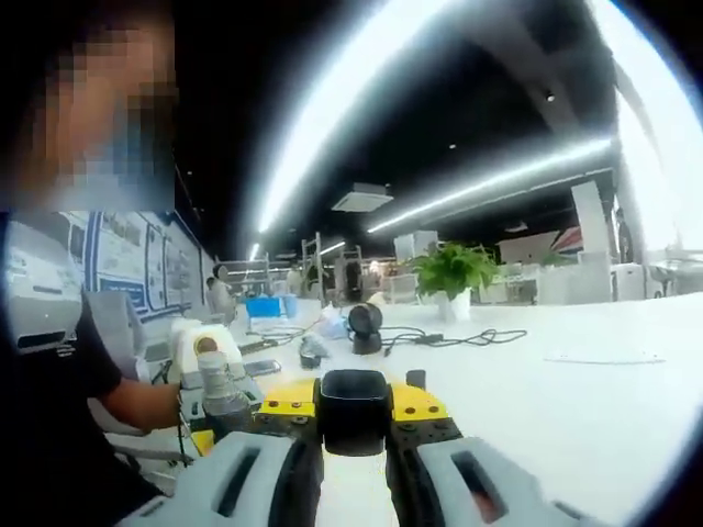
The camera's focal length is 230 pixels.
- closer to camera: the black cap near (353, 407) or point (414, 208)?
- the black cap near (353, 407)
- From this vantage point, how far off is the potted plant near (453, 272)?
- 81.8 centimetres
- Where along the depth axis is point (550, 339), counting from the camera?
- 42.9 centimetres
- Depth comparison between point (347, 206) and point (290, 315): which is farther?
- point (347, 206)
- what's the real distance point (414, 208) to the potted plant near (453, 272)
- 424.5 centimetres
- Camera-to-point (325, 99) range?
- 173.0 centimetres
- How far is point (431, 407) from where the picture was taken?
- 7.5 centimetres
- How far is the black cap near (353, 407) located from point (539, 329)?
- 70.9 centimetres
